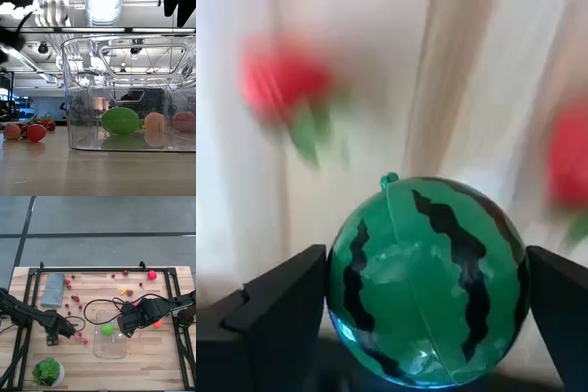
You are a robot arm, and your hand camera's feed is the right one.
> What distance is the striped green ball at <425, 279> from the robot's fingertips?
1.1 in in a straight line.
